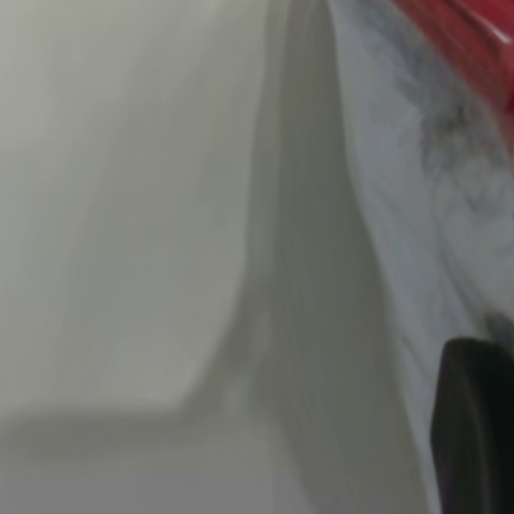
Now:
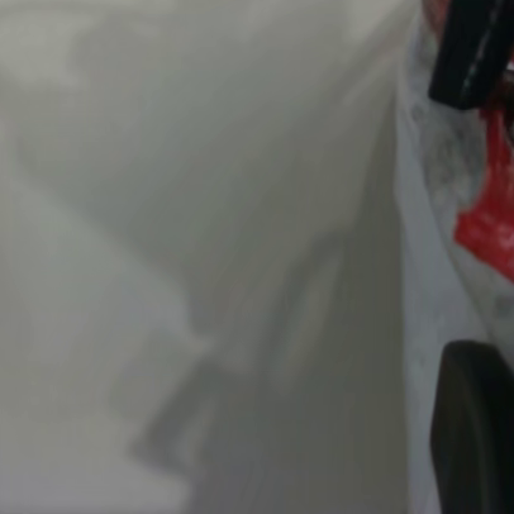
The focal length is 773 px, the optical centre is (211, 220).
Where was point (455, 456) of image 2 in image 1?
on the gripper
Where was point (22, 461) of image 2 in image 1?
[171, 113]
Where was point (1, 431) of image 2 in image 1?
[152, 87]
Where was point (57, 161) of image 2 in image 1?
out of view
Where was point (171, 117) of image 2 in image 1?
out of view
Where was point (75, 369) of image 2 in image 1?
[215, 41]
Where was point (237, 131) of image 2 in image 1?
out of view
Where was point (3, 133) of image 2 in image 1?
out of view
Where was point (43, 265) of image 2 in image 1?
out of view
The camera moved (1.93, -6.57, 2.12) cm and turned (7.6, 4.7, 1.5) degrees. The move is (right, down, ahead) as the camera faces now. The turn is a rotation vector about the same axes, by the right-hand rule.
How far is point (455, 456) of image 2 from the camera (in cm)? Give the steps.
Same point in image 1: it moves with the camera, so can't triangulate
Estimated depth ≈ 11.3 cm
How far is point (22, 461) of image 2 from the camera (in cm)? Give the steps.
Same point in image 1: (171, 113)
Lens distortion: small
Without the rotation = (171, 113) rotated by (-7.6, -4.7, -1.5) degrees = (106, 218)
Shift in y = 218 - 461 = -243 px
Pixels from centre = 218 - 220 = -2 px
Depth = (focal length × move down - pixels from centre × move ahead) / shift = (773 × (-6.57) - (-2) × 2.12) / (-243) = (-5078.61 - (-4.24)) / (-243) = -5074.37 / (-243) = 20.9 cm
